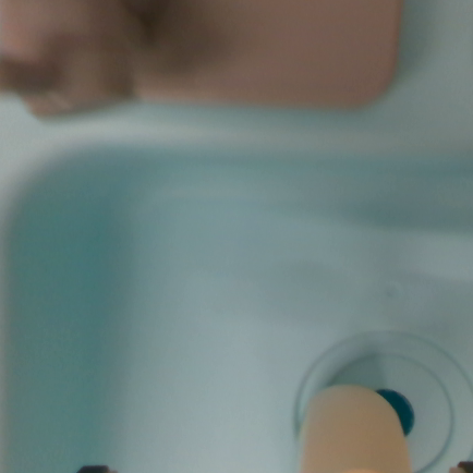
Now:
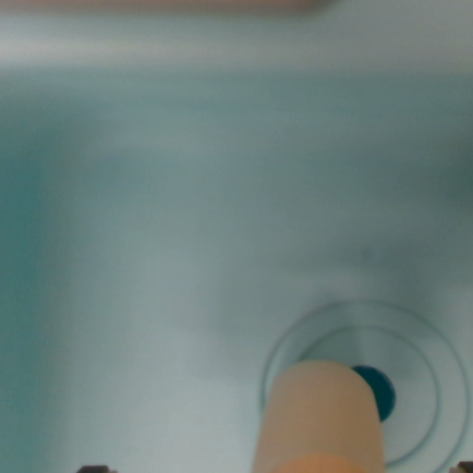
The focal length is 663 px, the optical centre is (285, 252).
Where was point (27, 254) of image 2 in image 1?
[97, 292]
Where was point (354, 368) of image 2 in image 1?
[378, 391]
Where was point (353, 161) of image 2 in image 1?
[378, 210]
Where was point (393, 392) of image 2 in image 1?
[413, 411]
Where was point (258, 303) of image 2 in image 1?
[294, 333]
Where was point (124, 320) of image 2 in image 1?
[177, 348]
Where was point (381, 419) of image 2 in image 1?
[405, 435]
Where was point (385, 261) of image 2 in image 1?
[405, 296]
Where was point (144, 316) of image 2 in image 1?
[194, 344]
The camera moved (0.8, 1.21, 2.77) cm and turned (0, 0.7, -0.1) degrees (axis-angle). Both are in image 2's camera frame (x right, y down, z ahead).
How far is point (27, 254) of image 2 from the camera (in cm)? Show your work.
Same point in image 1: (97, 292)
Lens distortion: small
With the camera's turn undone = (97, 292) rotated by (0, -0.7, 0.1) degrees = (88, 292)
Parallax in x = 88 − 27 = 61 px
Pixels from centre = 88 − 285 = -197 px
Depth = (focal length × move right − pixels from centre × move ahead) ÷ parallax = (663 × 0.8 − (-197) × 2.77) ÷ 61 = (530.4 − (-545.69)) ÷ 61 = 1076.09 ÷ 61 = 17.6 cm
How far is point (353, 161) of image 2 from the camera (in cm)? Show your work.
Same point in image 1: (378, 210)
Lens distortion: small
With the camera's turn undone = (378, 210) rotated by (0, -0.7, 0.1) degrees = (370, 210)
Parallax in y = 210 − 161 = 49 px
Pixels from centre = 210 − 252 = -42 px
Depth = (focal length × move down − pixels from centre × move ahead) ÷ parallax = (663 × 1.21 − (-42) × 2.77) ÷ 49 = (802.23 − (-116.34)) ÷ 49 = 918.57 ÷ 49 = 18.7 cm
